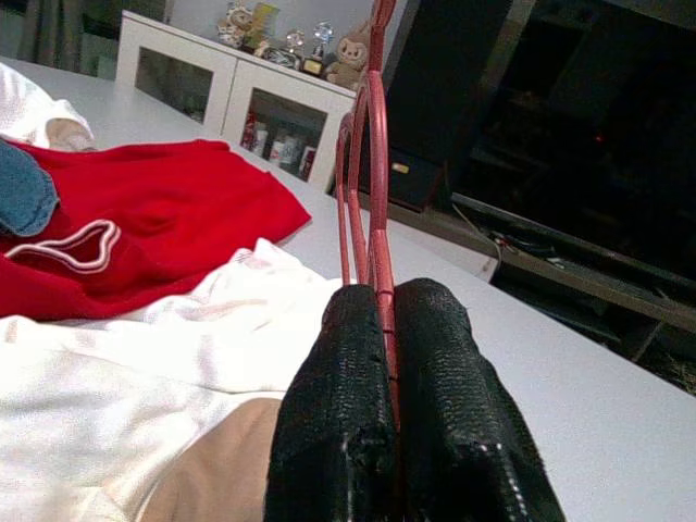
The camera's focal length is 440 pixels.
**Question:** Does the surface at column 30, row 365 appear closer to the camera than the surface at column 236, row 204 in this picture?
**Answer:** Yes.

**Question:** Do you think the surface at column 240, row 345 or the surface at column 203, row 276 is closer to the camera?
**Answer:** The surface at column 240, row 345.

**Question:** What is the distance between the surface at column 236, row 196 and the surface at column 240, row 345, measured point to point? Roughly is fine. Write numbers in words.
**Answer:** Two hundred ninety-nine millimetres.

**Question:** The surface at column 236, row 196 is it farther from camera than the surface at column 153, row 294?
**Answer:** Yes.

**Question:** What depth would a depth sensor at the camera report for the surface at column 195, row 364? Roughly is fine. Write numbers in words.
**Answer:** Two hundred sixty millimetres.

